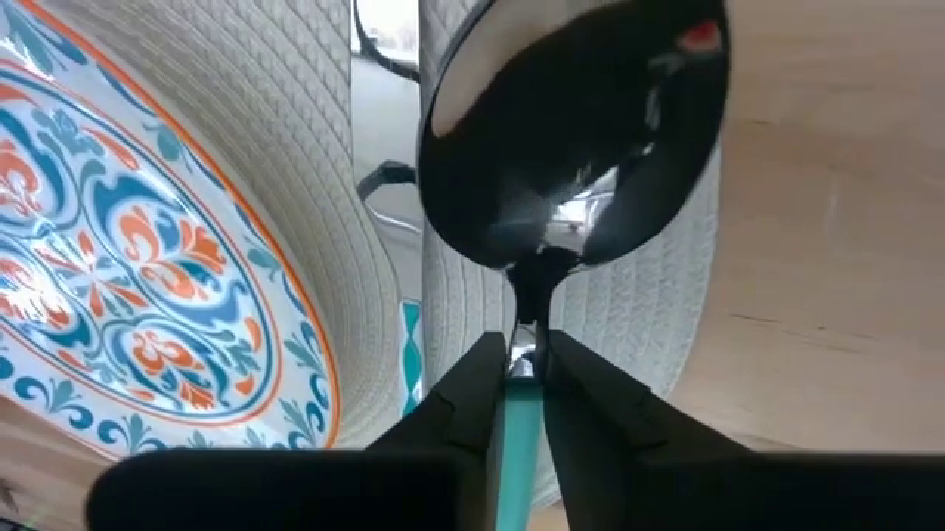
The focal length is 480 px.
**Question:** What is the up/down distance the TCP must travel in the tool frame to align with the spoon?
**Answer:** up: 0.052 meters

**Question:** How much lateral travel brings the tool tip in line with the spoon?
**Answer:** right: 0.006 meters

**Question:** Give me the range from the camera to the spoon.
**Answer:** 0.079 meters

